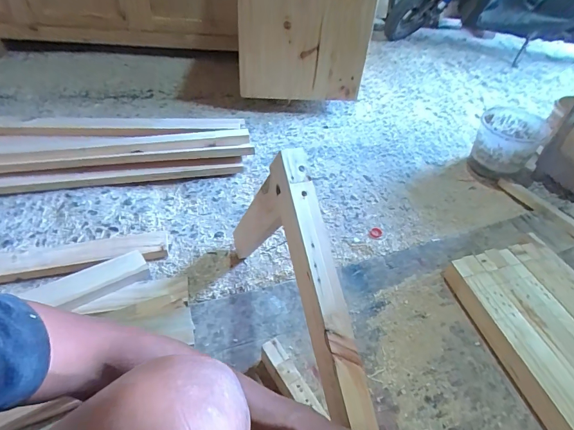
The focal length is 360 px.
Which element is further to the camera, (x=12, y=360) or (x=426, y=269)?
(x=426, y=269)

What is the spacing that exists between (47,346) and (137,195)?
34.25 inches

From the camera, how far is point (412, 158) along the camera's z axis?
51.50 inches

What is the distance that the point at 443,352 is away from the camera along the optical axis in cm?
77.3

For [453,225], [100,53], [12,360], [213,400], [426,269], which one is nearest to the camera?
[213,400]

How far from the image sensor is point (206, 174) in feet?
3.845

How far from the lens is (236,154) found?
1.157 meters

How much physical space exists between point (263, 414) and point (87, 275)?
2.091 ft

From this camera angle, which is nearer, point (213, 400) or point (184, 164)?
point (213, 400)

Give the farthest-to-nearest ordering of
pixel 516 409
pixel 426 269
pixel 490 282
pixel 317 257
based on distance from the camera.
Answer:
1. pixel 426 269
2. pixel 490 282
3. pixel 516 409
4. pixel 317 257

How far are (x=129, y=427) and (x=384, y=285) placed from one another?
0.756 metres

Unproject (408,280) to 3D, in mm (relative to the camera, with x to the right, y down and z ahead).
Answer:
(303, 163, 907)

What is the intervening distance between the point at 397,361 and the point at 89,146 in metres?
1.110

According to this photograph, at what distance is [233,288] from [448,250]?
570 millimetres

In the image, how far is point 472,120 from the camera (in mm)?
1503

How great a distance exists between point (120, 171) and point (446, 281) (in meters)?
0.981

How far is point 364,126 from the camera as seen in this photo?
1.446 m

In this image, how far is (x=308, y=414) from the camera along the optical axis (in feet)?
1.314

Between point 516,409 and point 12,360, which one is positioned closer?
point 12,360

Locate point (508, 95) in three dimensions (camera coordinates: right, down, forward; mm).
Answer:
(1046, -565, 1715)

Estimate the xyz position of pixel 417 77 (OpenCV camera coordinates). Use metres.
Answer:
(0.643, -0.680, 1.794)

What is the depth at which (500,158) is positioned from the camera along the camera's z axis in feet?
3.873

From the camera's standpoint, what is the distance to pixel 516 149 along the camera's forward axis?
1131mm
